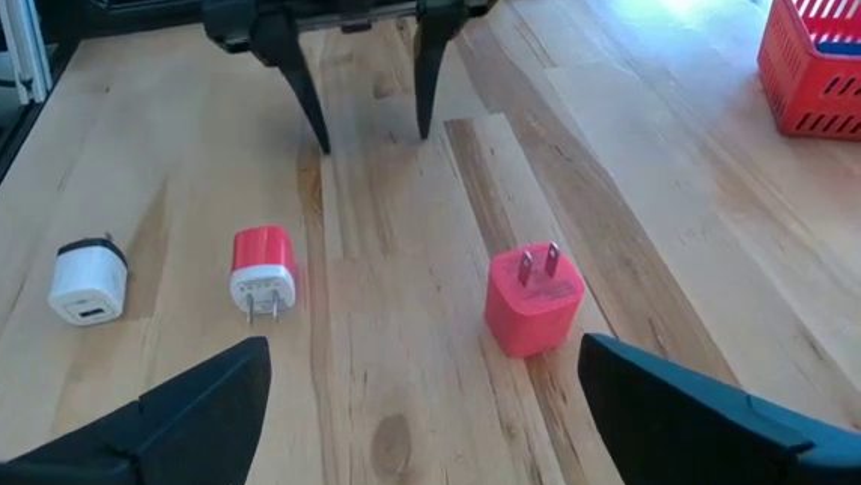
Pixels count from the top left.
(1) I need the distance between the fingertips and the pink adapter at x=533, y=301. A rough figure will do.
Solution: About 103 mm.
(2) I need the distance between the fingertips and the white adapter at x=88, y=282. A rough figure will do.
Solution: About 207 mm.
